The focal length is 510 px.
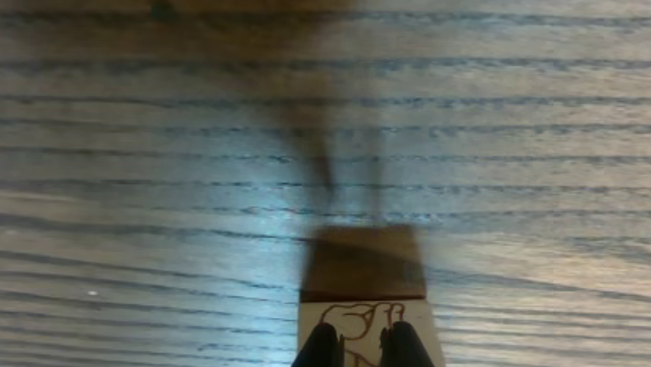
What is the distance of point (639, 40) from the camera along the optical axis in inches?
3.36

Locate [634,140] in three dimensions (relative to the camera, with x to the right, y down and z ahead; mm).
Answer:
(61, -8, 97)

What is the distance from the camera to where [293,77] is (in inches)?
3.49

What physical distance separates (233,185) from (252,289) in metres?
0.029

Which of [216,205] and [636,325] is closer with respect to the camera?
[216,205]

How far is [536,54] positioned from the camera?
0.285 ft

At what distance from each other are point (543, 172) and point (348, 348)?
0.176 ft

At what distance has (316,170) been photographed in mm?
100

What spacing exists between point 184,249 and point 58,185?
27mm

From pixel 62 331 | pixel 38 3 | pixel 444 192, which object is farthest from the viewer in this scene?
pixel 62 331

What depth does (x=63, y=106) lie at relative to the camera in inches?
3.59

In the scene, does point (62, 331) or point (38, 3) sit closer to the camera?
point (38, 3)

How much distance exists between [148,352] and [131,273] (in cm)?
2.7

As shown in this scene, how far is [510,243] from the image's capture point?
111 millimetres

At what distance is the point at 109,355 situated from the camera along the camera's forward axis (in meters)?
0.129

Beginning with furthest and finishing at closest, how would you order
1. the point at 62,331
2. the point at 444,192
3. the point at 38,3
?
the point at 62,331
the point at 444,192
the point at 38,3

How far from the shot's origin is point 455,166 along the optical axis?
0.100m

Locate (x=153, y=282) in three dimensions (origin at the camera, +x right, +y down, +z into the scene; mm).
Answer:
(-38, 22, 116)

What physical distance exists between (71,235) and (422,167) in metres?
0.073

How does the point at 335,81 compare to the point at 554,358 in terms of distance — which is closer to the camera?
the point at 335,81

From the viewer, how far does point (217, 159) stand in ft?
0.321

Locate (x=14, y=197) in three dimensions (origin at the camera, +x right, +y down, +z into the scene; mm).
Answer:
(-60, 3, 102)
